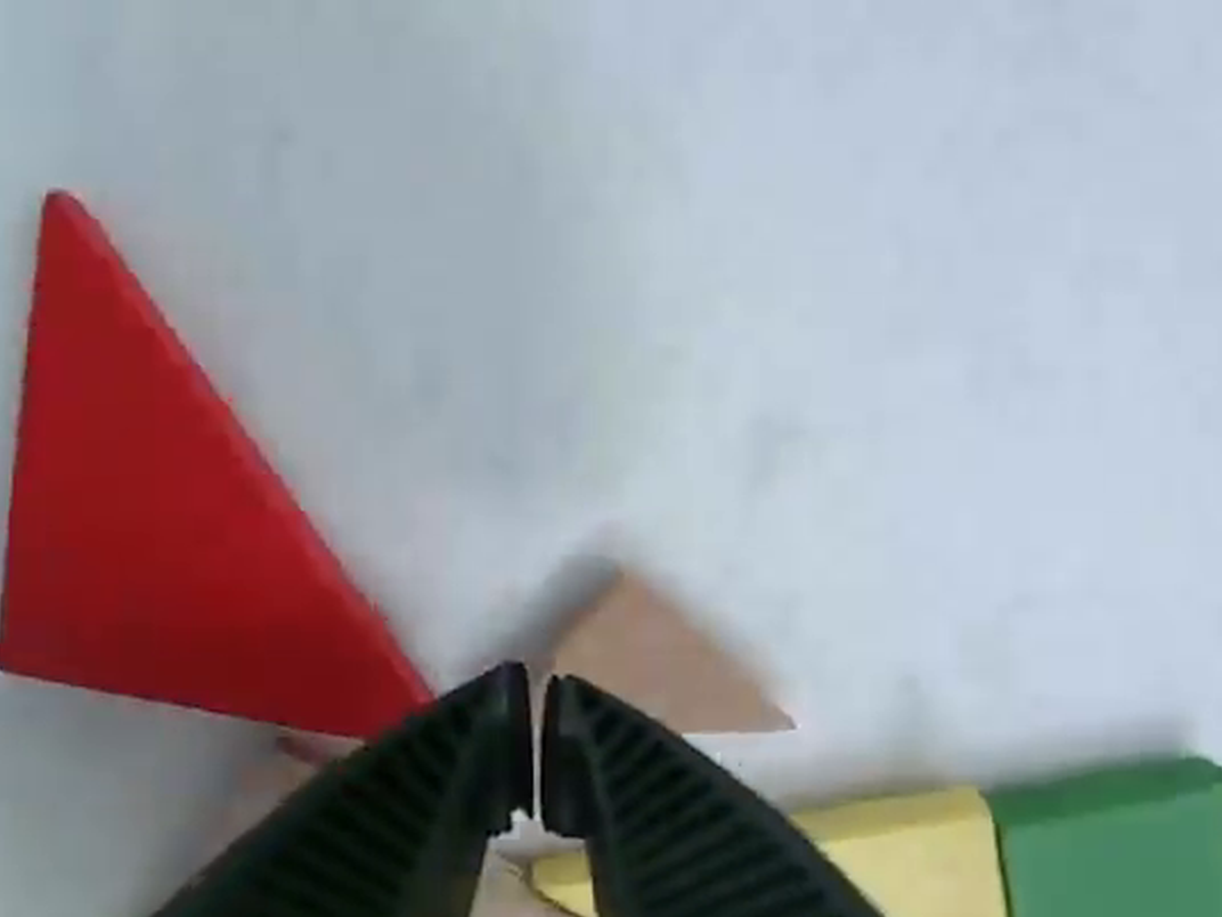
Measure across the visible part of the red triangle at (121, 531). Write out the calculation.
True size ≈ 4.6 cm
Opposite edges: (0, 619), (251, 438)
Size in the image = √((251 - 0)² + (619 - 438)²) = 309 px
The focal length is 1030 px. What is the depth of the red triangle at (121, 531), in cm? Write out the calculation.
Depth = focal length × true size / size in the image = 1030 × 4.6 / 309 = 15.3 cm
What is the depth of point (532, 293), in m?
0.15
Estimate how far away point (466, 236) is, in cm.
14.4
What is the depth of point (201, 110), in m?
0.14
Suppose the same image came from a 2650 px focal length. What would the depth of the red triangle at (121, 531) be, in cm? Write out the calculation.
Depth = focal length × true size / size in the image = 2650 × 4.6 / 309 = 39.4 cm
